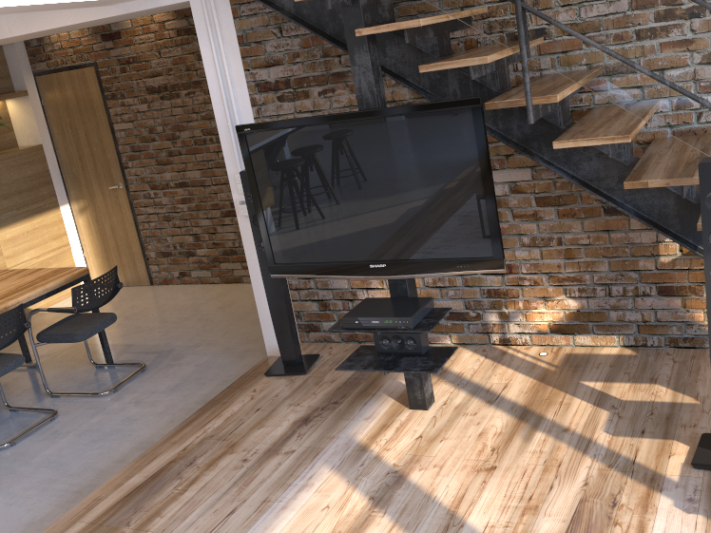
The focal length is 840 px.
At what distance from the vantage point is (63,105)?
7965 millimetres

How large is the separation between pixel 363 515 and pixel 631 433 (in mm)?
1214

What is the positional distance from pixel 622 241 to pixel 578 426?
3.48 ft

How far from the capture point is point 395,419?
4135 millimetres

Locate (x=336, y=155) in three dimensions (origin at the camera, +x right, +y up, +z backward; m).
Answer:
(-0.09, 0.49, -3.76)

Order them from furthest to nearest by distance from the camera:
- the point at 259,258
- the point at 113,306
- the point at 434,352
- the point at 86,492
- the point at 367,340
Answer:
the point at 113,306 → the point at 367,340 → the point at 259,258 → the point at 86,492 → the point at 434,352

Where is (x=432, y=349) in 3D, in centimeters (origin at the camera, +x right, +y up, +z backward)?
(36, -39, -400)

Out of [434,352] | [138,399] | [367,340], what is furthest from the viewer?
[138,399]

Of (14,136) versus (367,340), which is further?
(14,136)

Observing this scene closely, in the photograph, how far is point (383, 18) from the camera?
12.9 ft

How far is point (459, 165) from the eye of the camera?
3.51 meters

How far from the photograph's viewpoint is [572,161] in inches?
149

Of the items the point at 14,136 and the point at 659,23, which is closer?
the point at 659,23

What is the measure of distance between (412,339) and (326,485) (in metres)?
0.77

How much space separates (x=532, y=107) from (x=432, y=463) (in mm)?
1576

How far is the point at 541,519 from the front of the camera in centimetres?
313

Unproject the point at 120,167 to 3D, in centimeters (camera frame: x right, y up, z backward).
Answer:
(-218, 92, -792)

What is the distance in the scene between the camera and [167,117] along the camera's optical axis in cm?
749

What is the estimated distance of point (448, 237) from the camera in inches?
144

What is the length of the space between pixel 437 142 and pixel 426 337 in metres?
0.97

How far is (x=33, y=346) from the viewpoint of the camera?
226 inches

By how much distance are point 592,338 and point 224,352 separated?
273 cm

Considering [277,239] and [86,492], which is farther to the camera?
[86,492]
